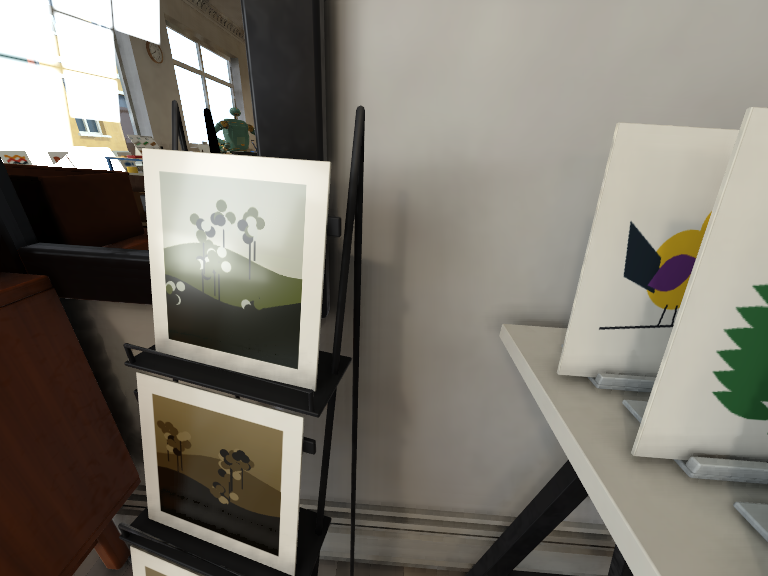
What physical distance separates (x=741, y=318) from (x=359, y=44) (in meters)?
0.470

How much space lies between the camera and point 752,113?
7.55 inches

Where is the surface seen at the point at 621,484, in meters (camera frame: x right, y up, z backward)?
(0.199, -0.165, -0.243)

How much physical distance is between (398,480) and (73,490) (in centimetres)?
63.8

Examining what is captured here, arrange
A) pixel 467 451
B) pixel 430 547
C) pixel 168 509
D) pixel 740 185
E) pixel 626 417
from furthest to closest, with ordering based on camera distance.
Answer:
pixel 430 547 > pixel 467 451 > pixel 168 509 > pixel 626 417 > pixel 740 185

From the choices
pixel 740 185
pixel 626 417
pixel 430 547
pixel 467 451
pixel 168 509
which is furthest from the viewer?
pixel 430 547

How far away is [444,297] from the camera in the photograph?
501mm

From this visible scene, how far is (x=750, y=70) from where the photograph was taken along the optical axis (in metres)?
0.356

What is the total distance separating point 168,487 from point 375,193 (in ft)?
1.600

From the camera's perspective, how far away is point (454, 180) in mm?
423

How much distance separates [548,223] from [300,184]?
36.7cm

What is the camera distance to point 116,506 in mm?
626

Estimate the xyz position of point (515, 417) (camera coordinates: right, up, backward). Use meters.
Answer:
(0.275, -0.271, -0.608)

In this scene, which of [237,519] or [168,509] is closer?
[237,519]

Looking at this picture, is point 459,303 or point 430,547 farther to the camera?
point 430,547

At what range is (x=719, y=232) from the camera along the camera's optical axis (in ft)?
0.692

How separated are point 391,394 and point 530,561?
672 millimetres

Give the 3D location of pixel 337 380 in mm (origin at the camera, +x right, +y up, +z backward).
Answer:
(-56, -111, -349)

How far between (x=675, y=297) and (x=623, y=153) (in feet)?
0.570

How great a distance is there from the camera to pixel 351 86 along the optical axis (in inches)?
14.99

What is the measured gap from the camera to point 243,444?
13.20 inches

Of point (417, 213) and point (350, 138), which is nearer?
point (350, 138)

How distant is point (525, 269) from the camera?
18.64 inches
